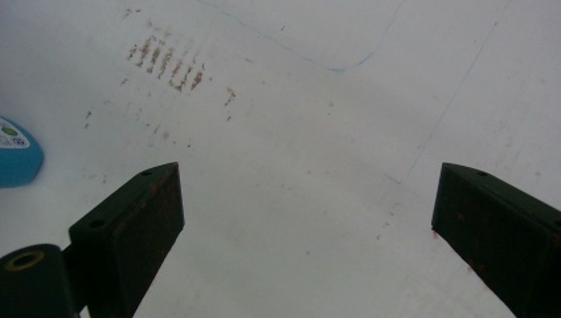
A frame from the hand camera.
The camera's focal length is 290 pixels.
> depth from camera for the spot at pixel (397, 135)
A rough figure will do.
239 mm
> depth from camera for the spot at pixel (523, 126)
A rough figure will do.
229 mm
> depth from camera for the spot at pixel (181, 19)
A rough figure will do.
260 mm
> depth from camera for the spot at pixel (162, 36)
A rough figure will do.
262 mm
